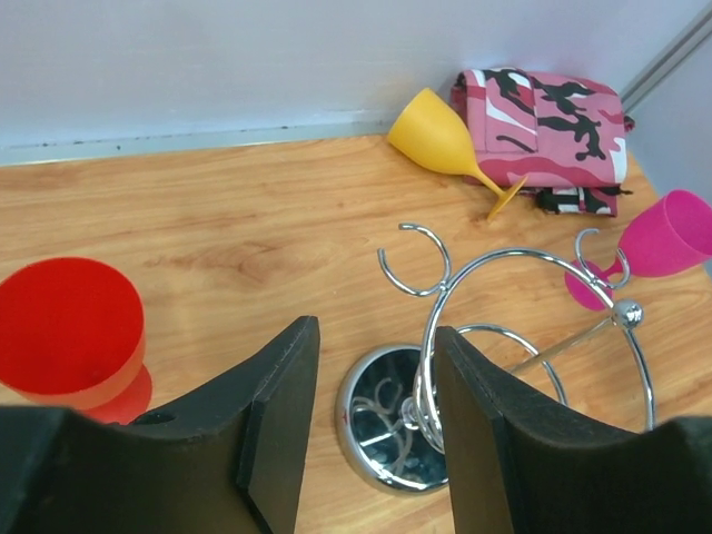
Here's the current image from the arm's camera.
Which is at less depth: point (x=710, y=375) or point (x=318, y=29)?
point (x=318, y=29)

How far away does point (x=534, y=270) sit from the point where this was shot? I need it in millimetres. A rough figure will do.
613

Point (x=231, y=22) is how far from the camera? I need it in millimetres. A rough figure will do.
462

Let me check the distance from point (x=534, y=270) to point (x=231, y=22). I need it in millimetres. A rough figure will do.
449

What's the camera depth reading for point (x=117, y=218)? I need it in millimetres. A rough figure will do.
484

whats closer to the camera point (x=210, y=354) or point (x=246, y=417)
point (x=246, y=417)

